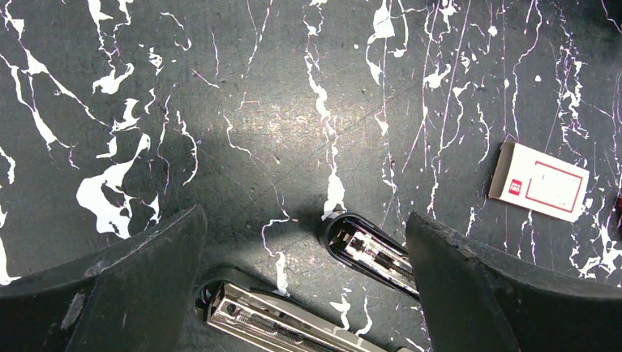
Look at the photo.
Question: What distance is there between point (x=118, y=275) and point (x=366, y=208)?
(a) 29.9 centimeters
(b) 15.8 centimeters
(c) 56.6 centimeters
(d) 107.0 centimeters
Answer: b

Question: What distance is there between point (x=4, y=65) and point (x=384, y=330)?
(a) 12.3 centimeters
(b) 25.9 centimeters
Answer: b

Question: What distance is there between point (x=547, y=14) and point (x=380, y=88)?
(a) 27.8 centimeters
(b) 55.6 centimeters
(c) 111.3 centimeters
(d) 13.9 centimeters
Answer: d

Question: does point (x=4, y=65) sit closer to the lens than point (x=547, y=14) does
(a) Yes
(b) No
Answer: a

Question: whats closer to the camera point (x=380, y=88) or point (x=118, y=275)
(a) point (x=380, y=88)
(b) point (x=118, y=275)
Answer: b

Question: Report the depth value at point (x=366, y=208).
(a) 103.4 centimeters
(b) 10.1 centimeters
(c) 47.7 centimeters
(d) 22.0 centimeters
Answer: d

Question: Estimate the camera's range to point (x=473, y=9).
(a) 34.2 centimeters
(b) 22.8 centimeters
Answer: b

